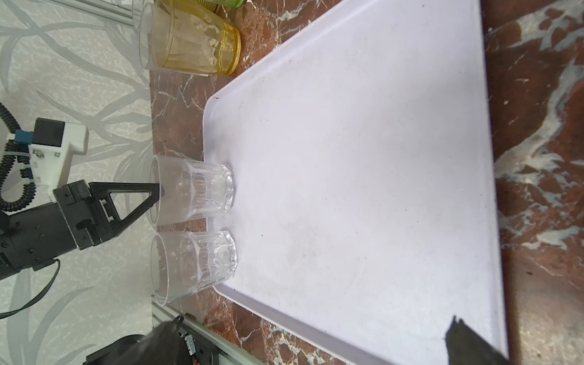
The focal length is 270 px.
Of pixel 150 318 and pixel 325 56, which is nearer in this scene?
pixel 325 56

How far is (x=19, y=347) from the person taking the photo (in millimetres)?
612

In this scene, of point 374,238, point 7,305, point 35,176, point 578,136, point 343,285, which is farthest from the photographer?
point 7,305

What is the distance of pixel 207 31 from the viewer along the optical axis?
339 millimetres

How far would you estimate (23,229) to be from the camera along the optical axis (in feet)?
0.990

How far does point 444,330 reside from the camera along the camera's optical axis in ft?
0.554

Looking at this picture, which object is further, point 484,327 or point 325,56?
point 325,56

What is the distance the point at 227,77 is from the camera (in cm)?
40.3

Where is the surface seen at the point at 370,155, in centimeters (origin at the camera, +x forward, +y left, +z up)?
(21.0, -6.2, 2.0)

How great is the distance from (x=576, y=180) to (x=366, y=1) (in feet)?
0.573

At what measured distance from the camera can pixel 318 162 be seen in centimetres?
25.6

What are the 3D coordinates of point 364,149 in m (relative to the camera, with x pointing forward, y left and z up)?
(0.215, -0.058, 0.024)

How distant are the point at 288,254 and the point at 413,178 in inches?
6.18

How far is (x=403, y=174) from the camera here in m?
0.189

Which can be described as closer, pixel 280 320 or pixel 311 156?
pixel 311 156

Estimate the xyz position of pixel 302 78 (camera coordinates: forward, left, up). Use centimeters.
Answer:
(27.0, -1.1, 9.7)

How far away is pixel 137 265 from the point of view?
0.757 metres

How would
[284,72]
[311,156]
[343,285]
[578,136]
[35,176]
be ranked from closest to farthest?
1. [578,136]
2. [343,285]
3. [311,156]
4. [284,72]
5. [35,176]

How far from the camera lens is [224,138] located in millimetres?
404

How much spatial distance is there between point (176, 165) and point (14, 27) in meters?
0.677

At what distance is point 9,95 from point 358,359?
0.870 m

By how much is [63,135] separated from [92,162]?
0.465 metres

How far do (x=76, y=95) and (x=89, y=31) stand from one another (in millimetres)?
171
